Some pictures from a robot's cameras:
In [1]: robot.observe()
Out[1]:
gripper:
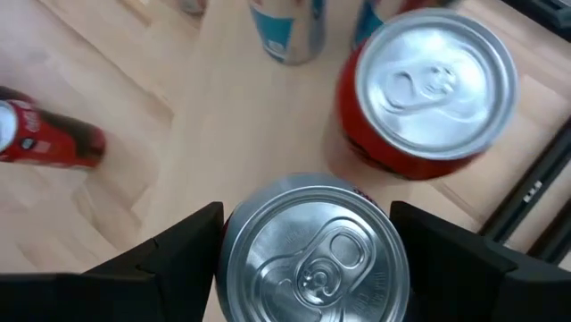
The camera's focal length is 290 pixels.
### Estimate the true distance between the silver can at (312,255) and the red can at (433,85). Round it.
Looks like 0.07 m.

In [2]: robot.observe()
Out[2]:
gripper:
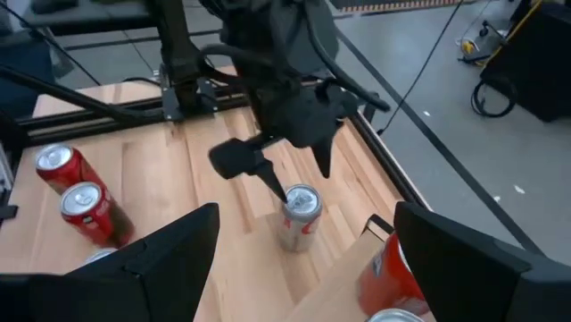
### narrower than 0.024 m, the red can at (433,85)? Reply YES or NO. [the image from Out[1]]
NO

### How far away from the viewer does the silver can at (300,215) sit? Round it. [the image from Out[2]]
About 0.41 m.

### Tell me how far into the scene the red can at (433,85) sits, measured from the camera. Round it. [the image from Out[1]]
Around 0.10 m.

